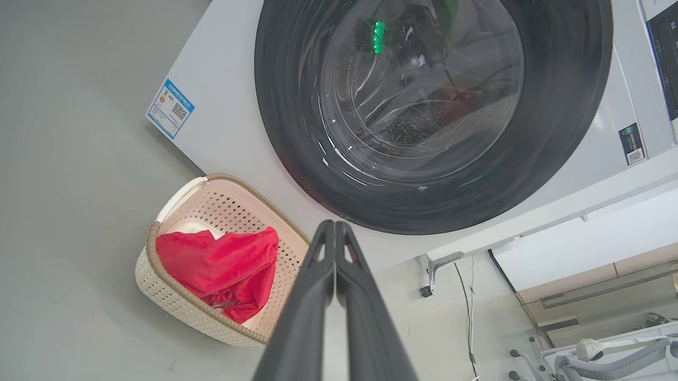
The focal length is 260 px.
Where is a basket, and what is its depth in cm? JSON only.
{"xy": [215, 205], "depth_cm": 47.4}
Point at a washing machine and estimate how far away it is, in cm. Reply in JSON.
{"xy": [446, 122], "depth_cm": 41.4}
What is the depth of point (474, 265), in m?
2.27
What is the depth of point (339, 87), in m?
0.43
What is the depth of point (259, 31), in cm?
36.0
